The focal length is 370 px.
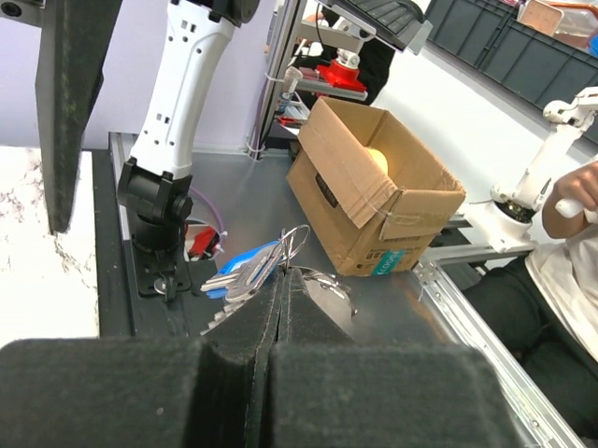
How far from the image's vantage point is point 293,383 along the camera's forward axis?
31 mm

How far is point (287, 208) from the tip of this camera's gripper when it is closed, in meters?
0.59

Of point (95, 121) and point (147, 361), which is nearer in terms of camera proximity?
point (147, 361)

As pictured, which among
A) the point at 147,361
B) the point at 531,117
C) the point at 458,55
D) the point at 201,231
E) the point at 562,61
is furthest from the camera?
the point at 458,55

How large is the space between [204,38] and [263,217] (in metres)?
0.35

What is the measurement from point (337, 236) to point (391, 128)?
29.0 cm

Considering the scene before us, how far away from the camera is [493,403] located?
3.0cm

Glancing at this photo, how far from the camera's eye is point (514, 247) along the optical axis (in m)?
0.86

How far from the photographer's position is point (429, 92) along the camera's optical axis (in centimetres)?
257.4

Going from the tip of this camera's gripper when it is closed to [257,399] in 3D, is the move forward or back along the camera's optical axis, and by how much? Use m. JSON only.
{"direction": "back", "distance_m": 0.093}

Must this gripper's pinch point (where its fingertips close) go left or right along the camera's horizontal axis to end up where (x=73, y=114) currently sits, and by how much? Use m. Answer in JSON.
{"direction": "left", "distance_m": 0.064}

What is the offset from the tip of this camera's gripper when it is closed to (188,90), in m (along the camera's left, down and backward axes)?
(0.123, -0.177, -0.267)

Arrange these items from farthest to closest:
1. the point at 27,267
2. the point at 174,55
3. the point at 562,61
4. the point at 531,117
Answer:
1. the point at 531,117
2. the point at 562,61
3. the point at 27,267
4. the point at 174,55

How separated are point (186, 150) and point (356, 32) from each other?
514 millimetres

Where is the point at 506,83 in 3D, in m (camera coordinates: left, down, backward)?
(-1.168, -0.825, -2.060)

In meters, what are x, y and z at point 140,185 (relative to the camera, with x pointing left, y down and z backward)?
(0.200, -0.054, -0.452)

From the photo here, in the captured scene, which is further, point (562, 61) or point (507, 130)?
point (507, 130)

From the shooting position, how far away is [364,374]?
3.1 cm

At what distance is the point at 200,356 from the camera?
1.51 inches

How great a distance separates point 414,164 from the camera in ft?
2.33

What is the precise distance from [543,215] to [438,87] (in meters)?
1.97

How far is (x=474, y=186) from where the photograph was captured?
7.344 feet

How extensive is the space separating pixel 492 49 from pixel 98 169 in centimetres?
229.2

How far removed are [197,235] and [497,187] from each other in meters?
0.69

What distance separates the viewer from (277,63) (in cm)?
72.1

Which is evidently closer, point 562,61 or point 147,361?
point 147,361

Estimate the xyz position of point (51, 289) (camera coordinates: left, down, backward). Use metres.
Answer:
(0.313, 0.077, -0.454)
